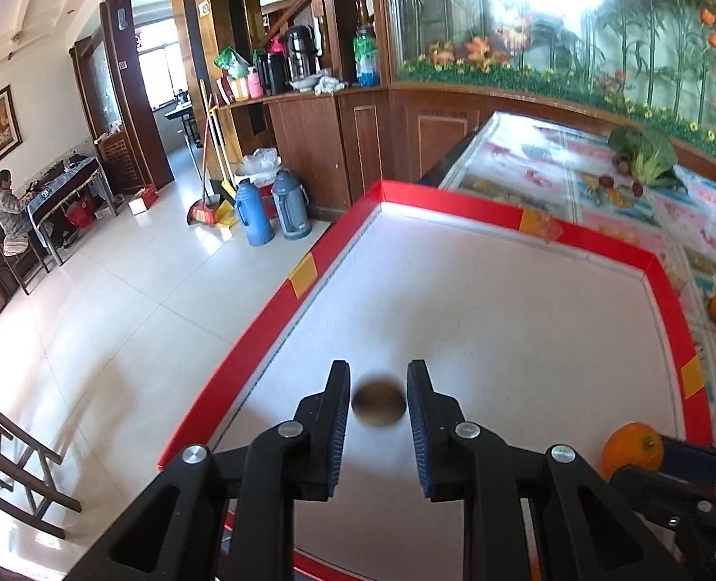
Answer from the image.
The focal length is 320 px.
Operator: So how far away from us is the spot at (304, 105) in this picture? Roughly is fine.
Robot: 127 centimetres
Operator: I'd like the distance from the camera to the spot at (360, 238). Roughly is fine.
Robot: 24 centimetres
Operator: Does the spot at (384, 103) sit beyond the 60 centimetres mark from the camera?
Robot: yes
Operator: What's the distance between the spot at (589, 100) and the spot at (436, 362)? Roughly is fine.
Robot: 138 centimetres
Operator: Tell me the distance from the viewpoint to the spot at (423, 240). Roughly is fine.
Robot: 24 centimetres
